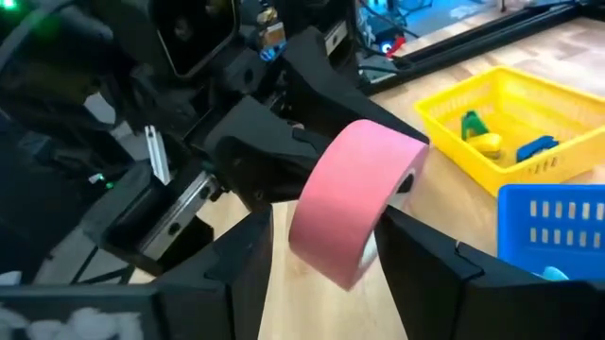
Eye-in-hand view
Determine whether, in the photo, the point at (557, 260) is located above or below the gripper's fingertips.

In the photo, the point at (557, 260) is below the gripper's fingertips.

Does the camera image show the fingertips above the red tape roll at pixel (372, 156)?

No.

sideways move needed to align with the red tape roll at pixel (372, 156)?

Approximately 1.3 centimetres to the right.

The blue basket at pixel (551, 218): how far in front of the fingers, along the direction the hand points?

Around 9.7 centimetres forward.

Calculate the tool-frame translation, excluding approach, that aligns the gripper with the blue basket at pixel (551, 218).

It's 16.9 centimetres to the right and 5.5 centimetres down.

